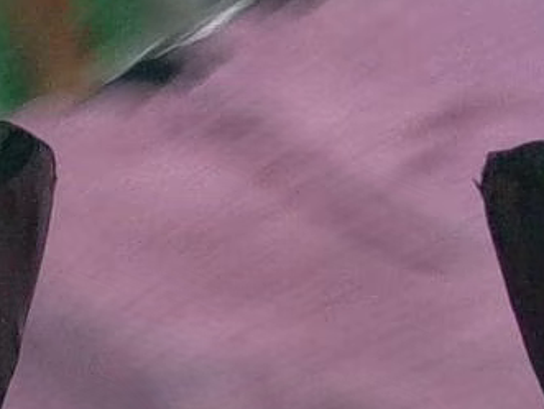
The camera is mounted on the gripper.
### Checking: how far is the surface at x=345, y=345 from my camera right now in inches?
8.4 in.

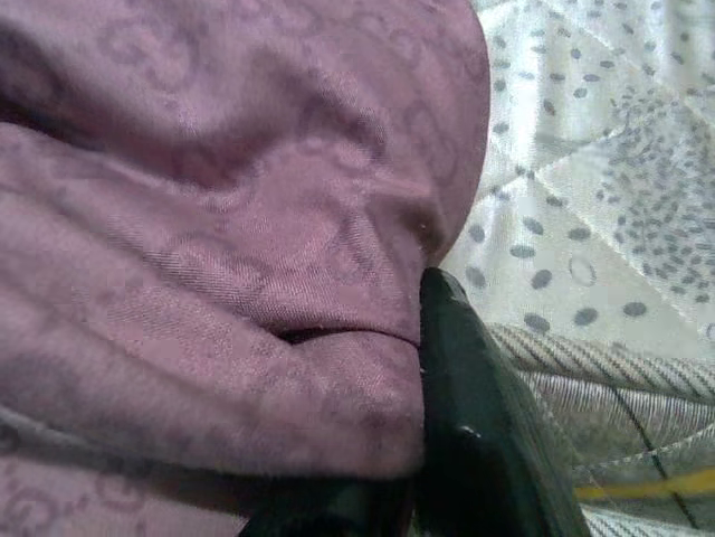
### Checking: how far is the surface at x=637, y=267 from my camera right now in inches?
5.4 in.

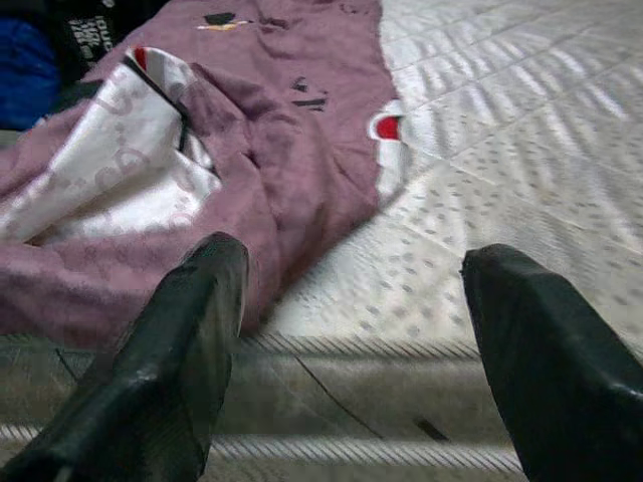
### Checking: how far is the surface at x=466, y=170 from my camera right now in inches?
15.2 in.

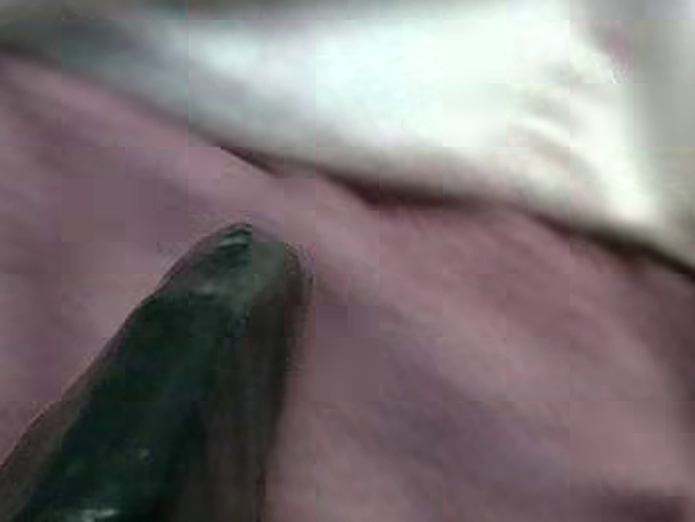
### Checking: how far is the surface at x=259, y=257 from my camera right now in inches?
3.5 in.

